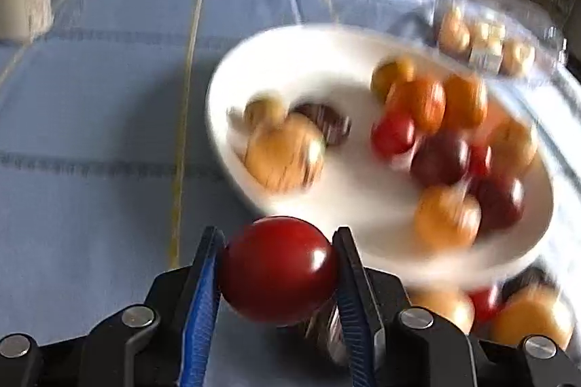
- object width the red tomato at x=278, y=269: 3.2 centimeters.
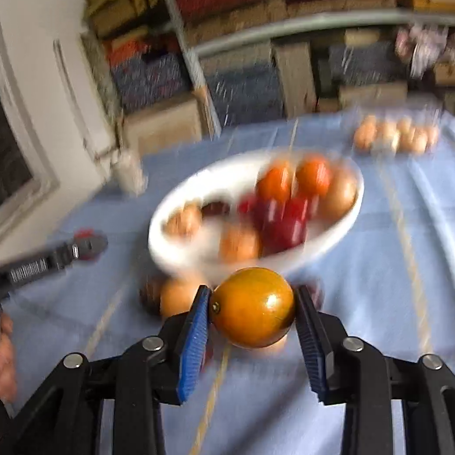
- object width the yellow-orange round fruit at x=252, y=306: 3.8 centimeters.
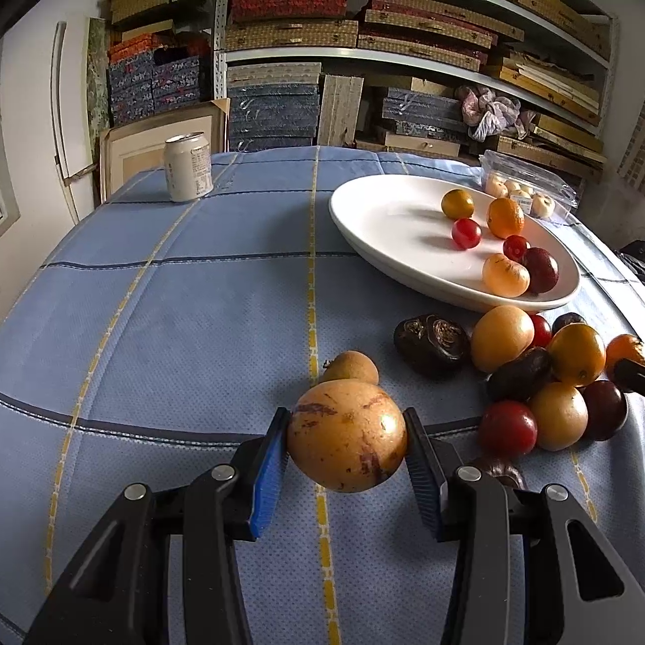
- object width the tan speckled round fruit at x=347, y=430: 4.2 centimeters.
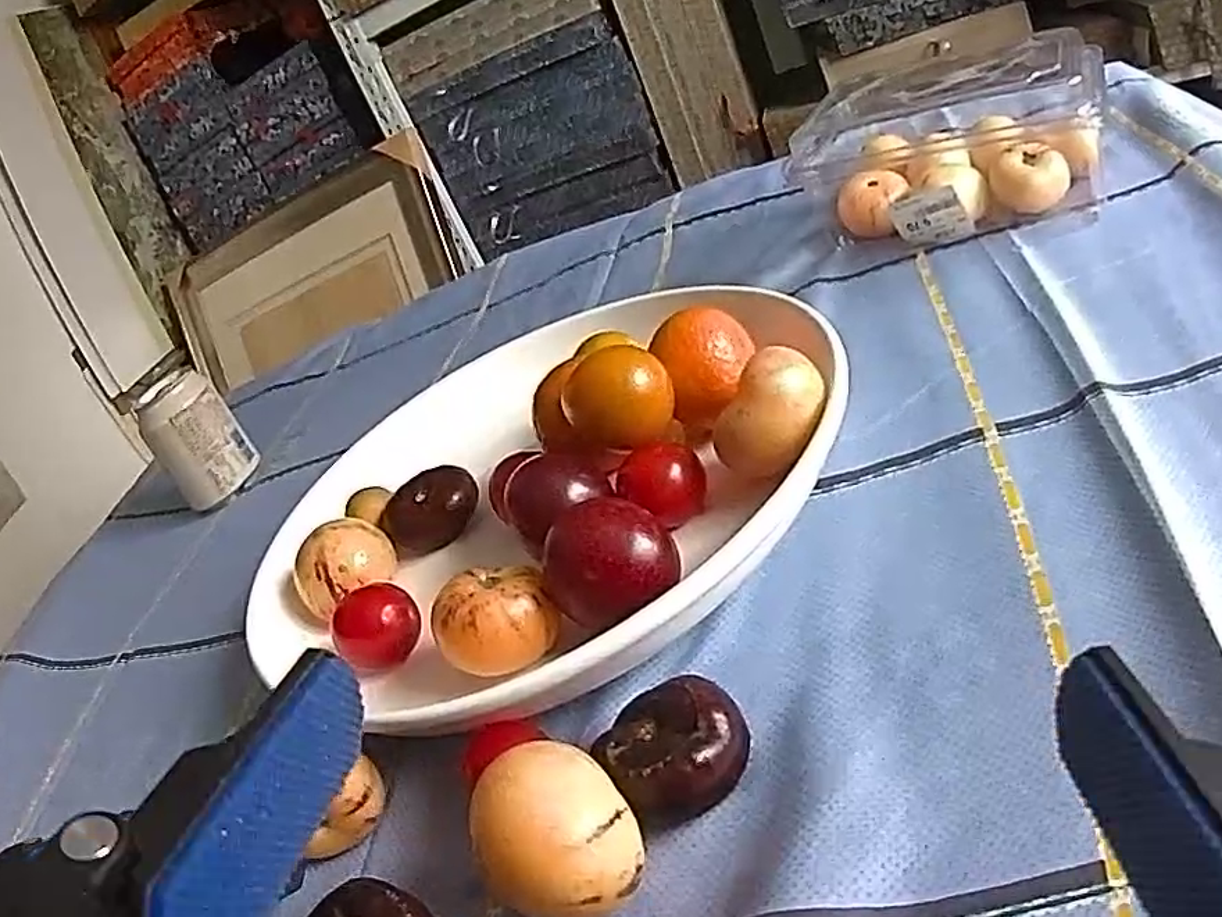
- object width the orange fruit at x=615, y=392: 4.0 centimeters.
